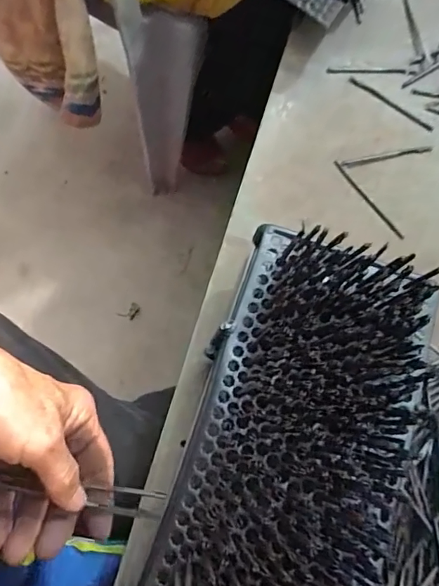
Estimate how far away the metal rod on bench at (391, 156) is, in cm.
48.8
